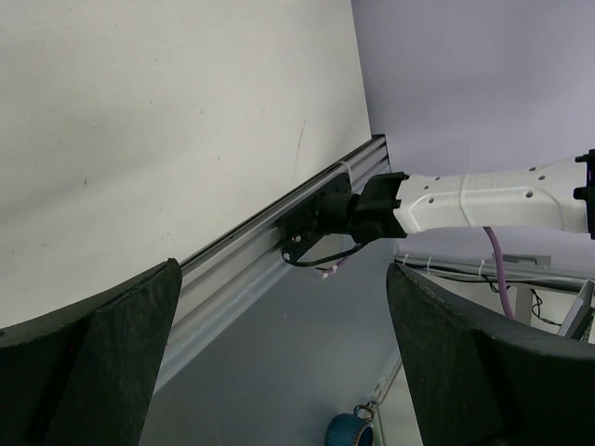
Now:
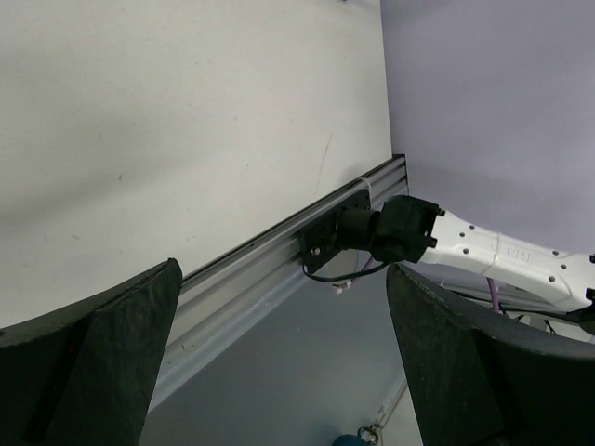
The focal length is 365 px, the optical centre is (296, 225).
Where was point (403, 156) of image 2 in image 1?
[383, 136]
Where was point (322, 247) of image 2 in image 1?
[303, 234]
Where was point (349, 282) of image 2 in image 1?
[334, 266]
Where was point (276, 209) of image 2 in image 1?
[253, 200]
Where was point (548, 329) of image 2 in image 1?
[535, 298]
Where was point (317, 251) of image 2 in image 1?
[298, 238]
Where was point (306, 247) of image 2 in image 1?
[286, 235]
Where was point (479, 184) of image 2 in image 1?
[459, 159]
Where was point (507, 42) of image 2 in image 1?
[477, 13]
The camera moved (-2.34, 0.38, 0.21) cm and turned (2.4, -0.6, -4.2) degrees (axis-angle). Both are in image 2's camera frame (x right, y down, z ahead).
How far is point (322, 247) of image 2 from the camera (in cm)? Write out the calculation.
In image 1: (303, 234)
Lens distortion: small
With the camera's turn undone = (303, 234) rotated by (-2.4, 0.6, 4.2) degrees = (306, 250)
Parallax in x = 306 − 322 = -16 px
Pixels from centre = 306 − 296 = 10 px
Depth = (focal length × move right − pixels from centre × move ahead) ÷ parallax = (365 × (-2.34) − 10 × 0.21) ÷ (-16) = (-854.1 − 2.1) ÷ (-16) = -856.2 ÷ (-16) = 53.5 cm
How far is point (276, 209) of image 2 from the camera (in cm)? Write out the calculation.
In image 1: (253, 200)
Lens distortion: small
With the camera's turn undone = (253, 200) rotated by (-2.4, 0.6, 4.2) degrees = (258, 212)
Parallax in x = 258 − 276 = -18 px
Pixels from centre = 258 − 296 = -38 px
Depth = (focal length × move right − pixels from centre × move ahead) ÷ parallax = (365 × (-2.34) − (-38) × 0.21) ÷ (-18) = (-854.1 − (-7.98)) ÷ (-18) = -846.12 ÷ (-18) = 47.0 cm
